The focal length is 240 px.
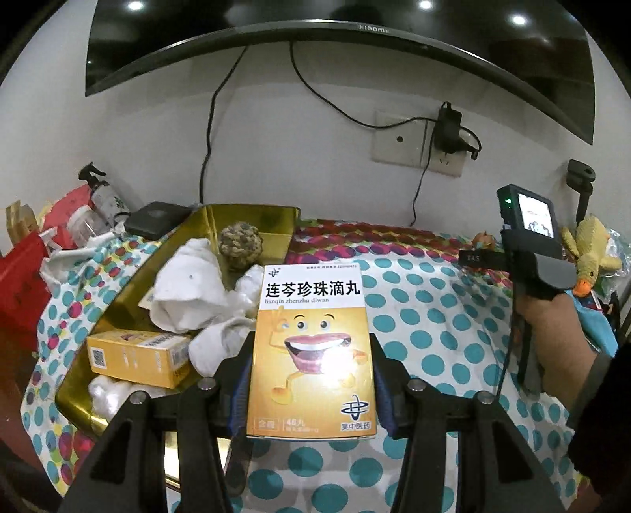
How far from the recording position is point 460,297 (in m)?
0.274

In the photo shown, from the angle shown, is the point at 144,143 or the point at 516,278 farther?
the point at 144,143

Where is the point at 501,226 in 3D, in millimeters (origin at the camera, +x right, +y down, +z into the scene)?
(408, -99, 395)

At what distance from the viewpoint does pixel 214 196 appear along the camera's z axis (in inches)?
16.49

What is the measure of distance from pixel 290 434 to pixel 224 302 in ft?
0.414

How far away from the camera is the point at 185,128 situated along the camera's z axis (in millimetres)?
336

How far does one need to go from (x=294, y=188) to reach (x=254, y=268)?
0.220m

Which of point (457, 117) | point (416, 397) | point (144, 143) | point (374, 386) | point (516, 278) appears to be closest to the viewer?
point (416, 397)

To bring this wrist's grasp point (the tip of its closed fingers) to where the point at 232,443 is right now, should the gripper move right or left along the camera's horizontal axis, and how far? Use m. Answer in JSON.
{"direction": "left", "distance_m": 0.041}

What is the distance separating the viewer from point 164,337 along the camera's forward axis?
16.0 cm

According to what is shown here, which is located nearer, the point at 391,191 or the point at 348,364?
the point at 348,364

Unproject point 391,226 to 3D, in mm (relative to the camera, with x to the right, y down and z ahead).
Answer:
(150, -87, 430)

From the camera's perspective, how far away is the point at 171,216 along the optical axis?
1.250 feet

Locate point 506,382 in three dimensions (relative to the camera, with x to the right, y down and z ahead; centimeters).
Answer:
(20.4, 11.5, 17.1)

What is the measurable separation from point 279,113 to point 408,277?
0.316 meters

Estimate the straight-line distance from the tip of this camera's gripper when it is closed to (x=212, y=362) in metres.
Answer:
0.075

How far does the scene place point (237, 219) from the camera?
34.8 cm

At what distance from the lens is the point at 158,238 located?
1.136 feet

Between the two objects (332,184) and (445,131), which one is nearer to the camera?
(445,131)

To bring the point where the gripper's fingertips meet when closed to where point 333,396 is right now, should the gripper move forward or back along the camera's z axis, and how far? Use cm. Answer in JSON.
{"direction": "back", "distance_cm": 4.4}

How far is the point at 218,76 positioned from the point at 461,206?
49.4cm

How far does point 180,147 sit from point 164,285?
33.7 centimetres

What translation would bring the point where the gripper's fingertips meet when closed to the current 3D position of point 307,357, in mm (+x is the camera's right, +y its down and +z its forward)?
(-1, 1, -32)

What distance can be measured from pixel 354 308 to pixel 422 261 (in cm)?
26.5

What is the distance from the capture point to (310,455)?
0.455 feet

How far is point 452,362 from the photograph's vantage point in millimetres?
200

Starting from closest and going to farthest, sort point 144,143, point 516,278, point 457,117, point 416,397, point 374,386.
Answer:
point 416,397 < point 374,386 < point 516,278 < point 457,117 < point 144,143
